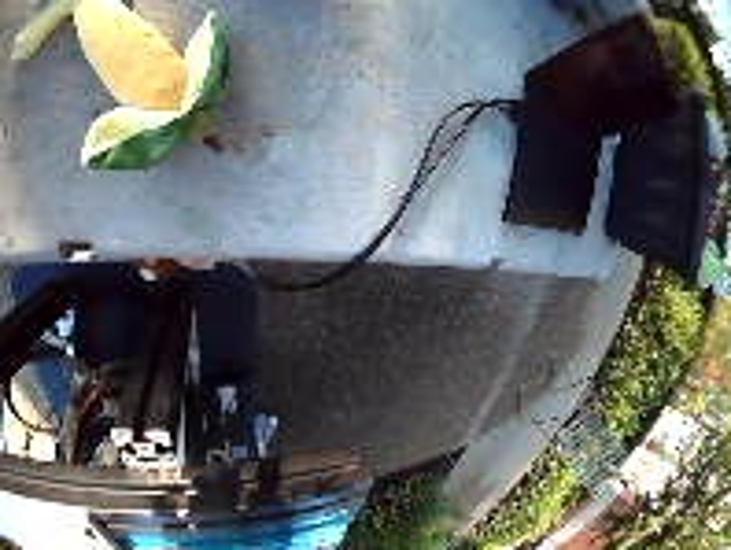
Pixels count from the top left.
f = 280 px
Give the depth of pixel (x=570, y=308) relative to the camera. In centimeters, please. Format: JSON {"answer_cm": 188.2}
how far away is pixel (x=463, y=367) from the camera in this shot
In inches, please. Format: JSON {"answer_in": 57.1}
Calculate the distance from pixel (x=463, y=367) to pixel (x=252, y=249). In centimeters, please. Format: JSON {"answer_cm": 144.0}
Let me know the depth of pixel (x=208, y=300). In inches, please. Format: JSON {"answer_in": 17.1}
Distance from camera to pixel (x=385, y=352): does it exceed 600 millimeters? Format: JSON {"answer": true}
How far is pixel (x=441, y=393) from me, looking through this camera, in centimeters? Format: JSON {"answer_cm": 145.3}
